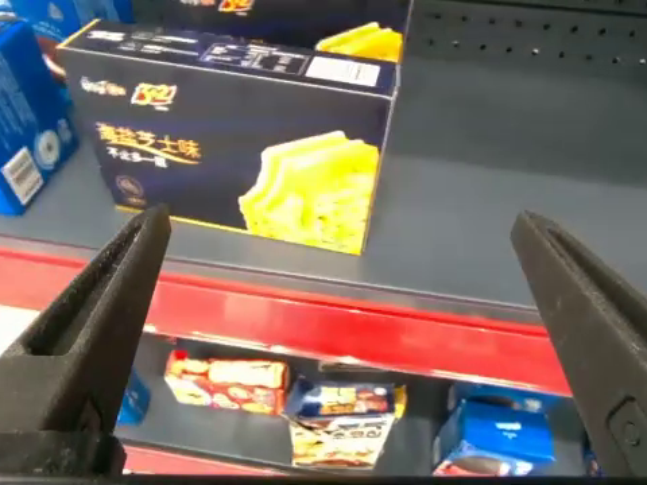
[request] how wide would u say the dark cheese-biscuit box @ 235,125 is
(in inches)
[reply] 4.2 in.
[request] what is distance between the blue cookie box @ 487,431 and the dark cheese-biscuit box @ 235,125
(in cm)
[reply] 44.0 cm.
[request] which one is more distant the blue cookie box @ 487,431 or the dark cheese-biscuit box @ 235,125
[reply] The blue cookie box.
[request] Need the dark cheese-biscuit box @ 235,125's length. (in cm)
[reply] 15.6 cm.
